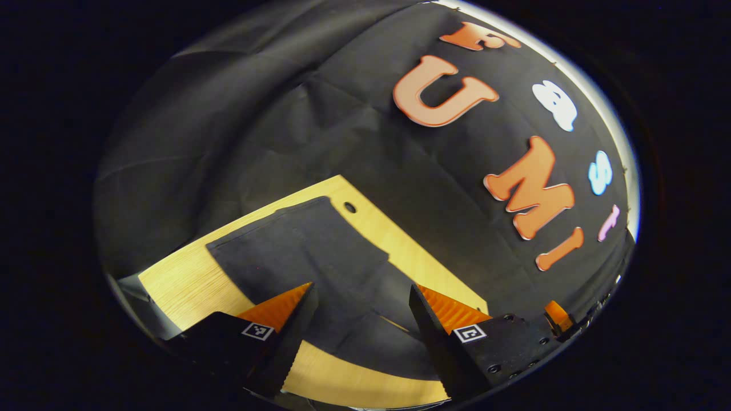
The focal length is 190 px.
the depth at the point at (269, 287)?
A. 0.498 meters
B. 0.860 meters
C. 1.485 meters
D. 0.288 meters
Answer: D
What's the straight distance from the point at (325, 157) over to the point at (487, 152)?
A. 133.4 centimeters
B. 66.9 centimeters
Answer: B
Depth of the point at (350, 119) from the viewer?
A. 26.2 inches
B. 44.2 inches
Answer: A
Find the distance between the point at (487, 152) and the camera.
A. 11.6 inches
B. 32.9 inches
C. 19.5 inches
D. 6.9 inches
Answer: C
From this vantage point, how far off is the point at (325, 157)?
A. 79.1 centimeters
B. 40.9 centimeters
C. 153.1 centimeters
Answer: A
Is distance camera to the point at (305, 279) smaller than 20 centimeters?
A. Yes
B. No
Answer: B
